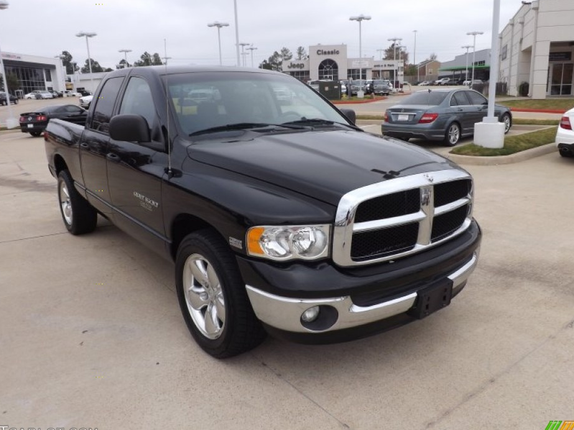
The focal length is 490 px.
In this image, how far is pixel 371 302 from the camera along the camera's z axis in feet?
8.66

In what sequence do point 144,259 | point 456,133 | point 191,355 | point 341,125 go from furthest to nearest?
point 456,133 → point 144,259 → point 341,125 → point 191,355

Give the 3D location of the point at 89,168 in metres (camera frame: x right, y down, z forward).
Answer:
(-1.98, -0.47, 4.93)

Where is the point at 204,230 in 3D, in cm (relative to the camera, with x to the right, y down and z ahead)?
(-52, 10, 310)

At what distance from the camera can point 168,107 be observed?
3.64 meters

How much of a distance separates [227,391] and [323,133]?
1.96 metres

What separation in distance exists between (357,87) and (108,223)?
44.5m

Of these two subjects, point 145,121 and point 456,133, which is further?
point 456,133

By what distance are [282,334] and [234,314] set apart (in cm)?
32

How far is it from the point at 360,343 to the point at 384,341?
0.17 m

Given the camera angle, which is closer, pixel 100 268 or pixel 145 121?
pixel 145 121

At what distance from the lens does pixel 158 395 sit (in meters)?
2.85

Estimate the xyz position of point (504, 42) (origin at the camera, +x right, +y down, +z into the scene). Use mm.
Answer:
(21972, -17422, 49307)

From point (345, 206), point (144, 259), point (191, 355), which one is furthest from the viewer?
point (144, 259)

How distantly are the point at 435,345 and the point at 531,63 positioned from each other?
36.1 metres

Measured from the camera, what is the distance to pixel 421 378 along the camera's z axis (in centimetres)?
296

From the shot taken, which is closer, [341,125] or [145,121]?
[145,121]

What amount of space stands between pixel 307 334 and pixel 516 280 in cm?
256

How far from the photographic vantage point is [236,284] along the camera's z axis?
9.15ft

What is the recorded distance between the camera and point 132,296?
4.19 metres

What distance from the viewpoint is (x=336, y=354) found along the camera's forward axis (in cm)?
324

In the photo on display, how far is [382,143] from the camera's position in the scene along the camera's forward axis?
3.52 metres

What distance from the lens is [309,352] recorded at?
3284 millimetres
